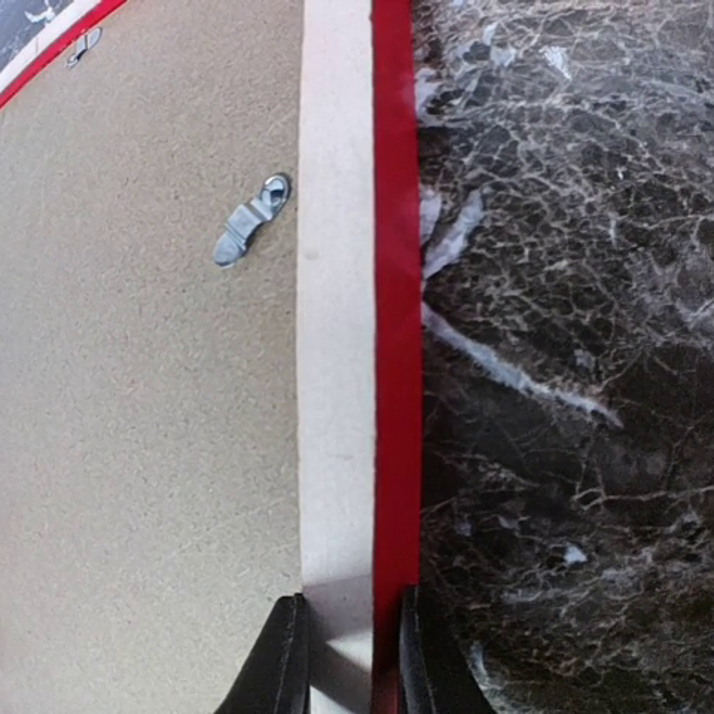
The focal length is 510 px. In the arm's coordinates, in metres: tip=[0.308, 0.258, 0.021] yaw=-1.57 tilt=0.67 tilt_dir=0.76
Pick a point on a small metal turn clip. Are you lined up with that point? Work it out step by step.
Small metal turn clip: pixel (249, 216)
Spot straight below the gripper: (354, 616)
Gap right in the image ≈ -0.028 m
Gap up in the image ≈ 0.085 m
Image right, in the arm's axes = (cos(yaw), sin(yaw)) = (cos(-1.57), sin(-1.57)) = (0.001, -1.000)
Image up, in the arm's axes = (-sin(yaw), cos(yaw)) = (1.000, 0.001)
Move = gap right × image right + gap up × image up = -0.028 × (0.001, -1.000) + 0.085 × (1.000, 0.001) = (0.085, 0.028) m
Goal = tip + move = (0.308, 0.258) + (0.085, 0.028) = (0.393, 0.286) m
Length of the move = √(0.085² + 0.028²) = 0.089 m
Lined up (within 0.02 m)? 0.089 ≥ 0.02, so no
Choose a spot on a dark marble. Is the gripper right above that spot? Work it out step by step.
Dark marble: pixel (631, 159)
Spot straight below the gripper: (354, 616)
Gap right in the image ≈ 0.053 m
Gap up in the image ≈ 0.087 m
Image right, in the arm's axes = (cos(yaw), sin(yaw)) = (cos(-1.57), sin(-1.57)) = (0.001, -1.000)
Image up, in the arm's axes = (-sin(yaw), cos(yaw)) = (1.000, 0.001)
Move = gap right × image right + gap up × image up = 0.053 × (0.001, -1.000) + 0.087 × (1.000, 0.001) = (0.087, -0.053) m
Goal = tip + move = (0.308, 0.258) + (0.087, -0.053) = (0.395, 0.205) m
Length of the move = √(0.087² + (-0.053)²) = 0.102 m
Lined up (within 0.02 m)? 0.102 ≥ 0.02, so no
